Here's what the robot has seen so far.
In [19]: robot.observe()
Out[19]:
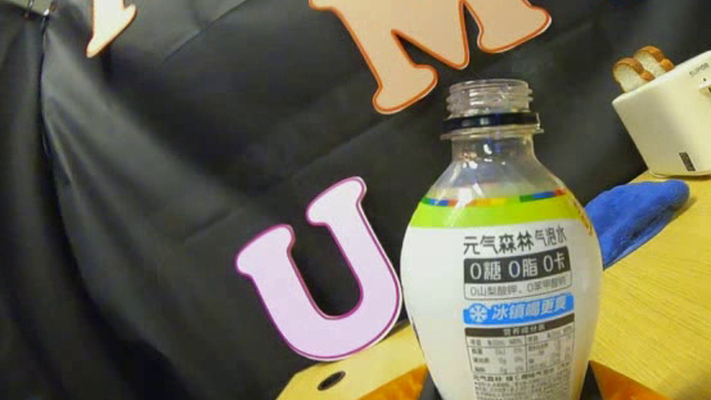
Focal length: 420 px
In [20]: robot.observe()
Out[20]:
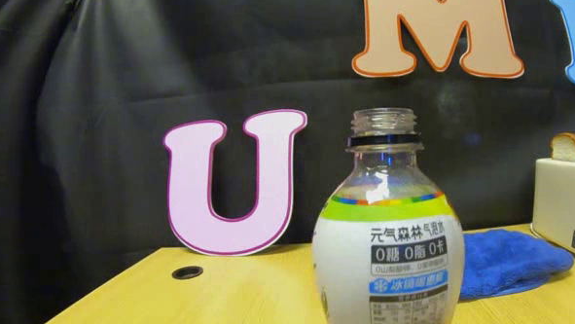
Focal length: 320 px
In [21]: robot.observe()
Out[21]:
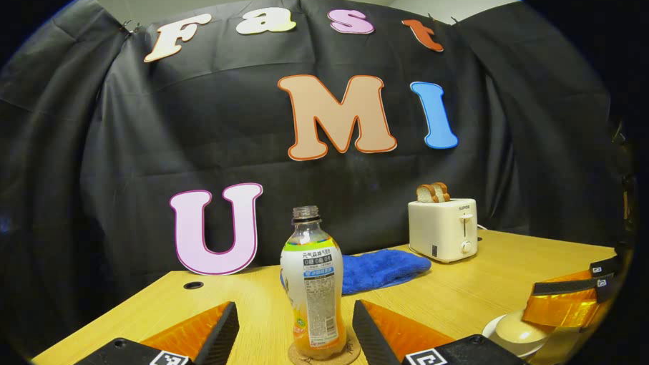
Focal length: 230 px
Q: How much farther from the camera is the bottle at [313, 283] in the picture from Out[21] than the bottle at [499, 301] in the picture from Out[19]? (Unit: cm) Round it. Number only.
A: 9
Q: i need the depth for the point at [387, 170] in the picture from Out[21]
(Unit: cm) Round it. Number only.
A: 70
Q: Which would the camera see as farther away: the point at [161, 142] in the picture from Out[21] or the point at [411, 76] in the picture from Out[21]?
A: point at [411, 76] in the picture from Out[21]
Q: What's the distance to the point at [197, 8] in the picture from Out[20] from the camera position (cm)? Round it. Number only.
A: 57
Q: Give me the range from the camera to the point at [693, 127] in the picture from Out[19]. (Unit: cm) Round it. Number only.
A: 36
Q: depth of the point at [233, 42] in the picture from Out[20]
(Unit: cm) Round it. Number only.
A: 56
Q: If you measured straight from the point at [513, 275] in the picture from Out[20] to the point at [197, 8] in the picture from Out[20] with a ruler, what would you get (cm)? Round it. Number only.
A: 76
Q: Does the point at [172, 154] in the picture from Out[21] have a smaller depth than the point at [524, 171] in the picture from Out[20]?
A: no
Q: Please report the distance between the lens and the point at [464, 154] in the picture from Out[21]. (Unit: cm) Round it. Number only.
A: 75
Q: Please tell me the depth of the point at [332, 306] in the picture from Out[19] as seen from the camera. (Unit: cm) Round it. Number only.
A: 69
